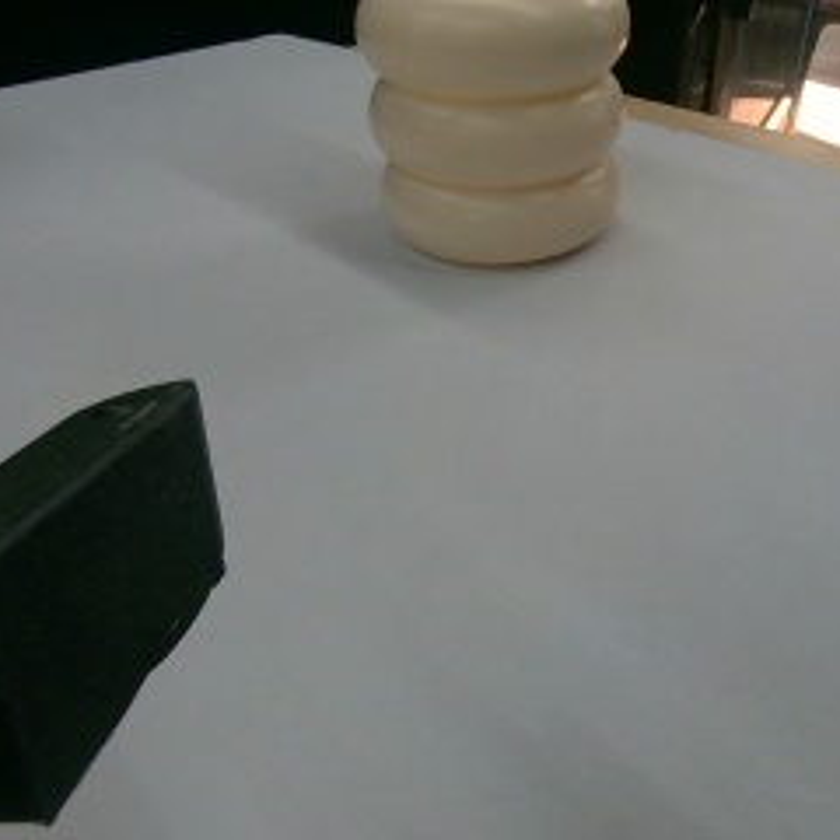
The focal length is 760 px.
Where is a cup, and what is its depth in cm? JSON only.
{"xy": [498, 131], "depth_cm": 27.5}
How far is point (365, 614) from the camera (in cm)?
17.7
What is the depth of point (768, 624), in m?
0.173
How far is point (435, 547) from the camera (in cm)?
19.2
